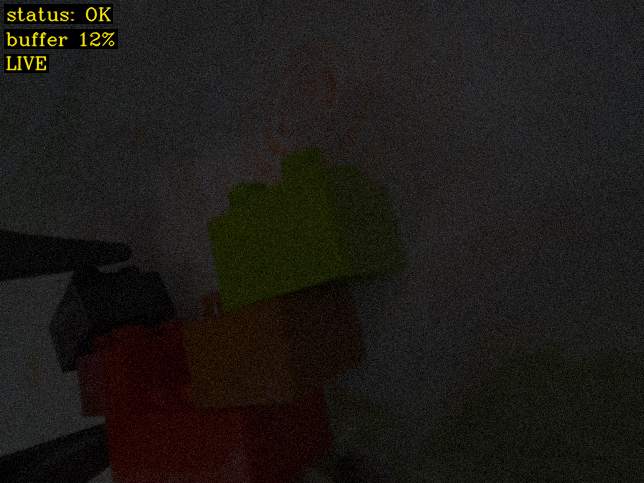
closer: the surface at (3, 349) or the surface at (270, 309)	The surface at (270, 309)
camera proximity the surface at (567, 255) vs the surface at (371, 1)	The surface at (567, 255)
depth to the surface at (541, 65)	75 millimetres
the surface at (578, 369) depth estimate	69 millimetres
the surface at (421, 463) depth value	85 millimetres
